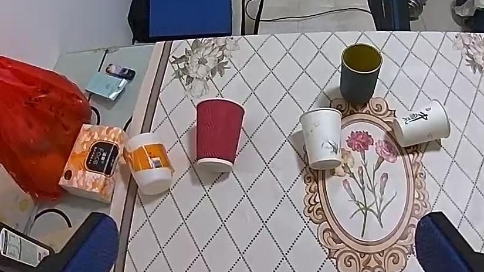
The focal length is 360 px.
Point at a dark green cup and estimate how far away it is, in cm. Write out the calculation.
Pixel: (362, 61)
Edges: (341, 73), (378, 76)
Span in the image = √((378 − 341)² + (76 − 73)²) = 37 px
Actual span ≈ 6.7 cm
Distance from the camera = focal length × actual span ÷ span in the image = 360 × 6.7 ÷ 37 = 65.2 cm
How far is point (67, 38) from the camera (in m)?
0.93
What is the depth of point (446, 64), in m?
0.74
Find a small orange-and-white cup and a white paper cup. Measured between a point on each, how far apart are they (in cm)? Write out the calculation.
Small orange-and-white cup: at (144, 153), depth ≈ 60.1 cm
White paper cup: at (320, 124), depth ≈ 60.9 cm
Offset in the image plane ≈ 30.9 cm
Depth offset = 60.9 − 60.1 = 0.8 cm
Straight-line distance = √(offset in the image plane² + depth offset²) = √(30.9² + 0.8²) = 30.9 cm
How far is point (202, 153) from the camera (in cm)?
60.7
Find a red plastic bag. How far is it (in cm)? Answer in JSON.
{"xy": [30, 114], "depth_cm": 58.6}
